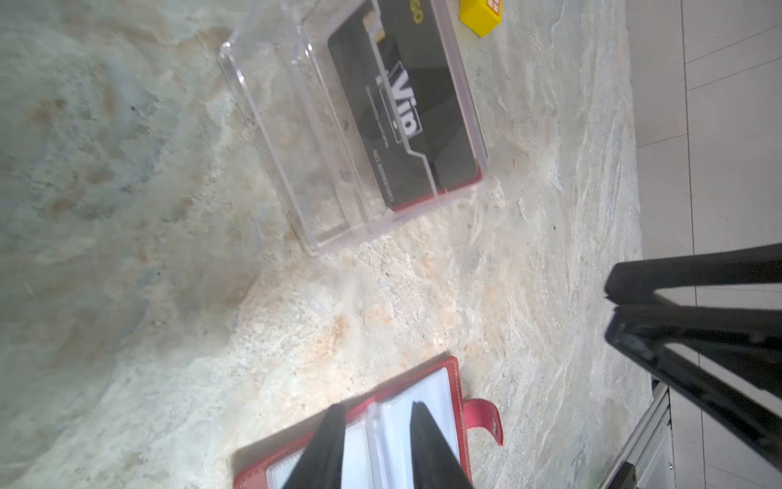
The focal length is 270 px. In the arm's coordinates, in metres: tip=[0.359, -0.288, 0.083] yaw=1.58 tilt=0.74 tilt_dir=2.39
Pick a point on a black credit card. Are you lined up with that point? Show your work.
Black credit card: pixel (395, 39)
Where the gripper would land if it went straight down: (308, 360)
Gap right in the picture ~ 0.020 m
Gap up in the picture ~ 0.146 m
Picture right, in the arm's axes = (cos(yaw), sin(yaw)) = (cos(1.58), sin(1.58)) = (-0.009, 1.000)
Picture up, in the arm's axes = (-sin(yaw), cos(yaw)) = (-1.000, -0.009)
Move = gap right * picture right + gap up * picture up = 0.020 * (-0.009, 1.000) + 0.146 * (-1.000, -0.009) = (-0.146, 0.019) m
Goal = tip + move = (0.359, -0.288) + (-0.146, 0.019) = (0.213, -0.269) m
Distance to move = sqrt((-0.146)**2 + 0.019**2) = 0.147 m
Lined up (within 0.02 m)? 0.147 >= 0.02, so no
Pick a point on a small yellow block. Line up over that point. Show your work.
Small yellow block: pixel (482, 21)
Where the gripper would land if it went straight down: (308, 360)
Gap right in the picture ~ 0.138 m
Gap up in the picture ~ 0.238 m
Picture right, in the arm's axes = (cos(yaw), sin(yaw)) = (cos(1.58), sin(1.58)) = (-0.009, 1.000)
Picture up, in the arm's axes = (-sin(yaw), cos(yaw)) = (-1.000, -0.009)
Move = gap right * picture right + gap up * picture up = 0.138 * (-0.009, 1.000) + 0.238 * (-1.000, -0.009) = (-0.239, 0.136) m
Goal = tip + move = (0.359, -0.288) + (-0.239, 0.136) = (0.120, -0.152) m
Distance to move = sqrt((-0.239)**2 + 0.136**2) = 0.275 m
Lined up before moving (within 0.02 m)? 0.275 >= 0.02, so no
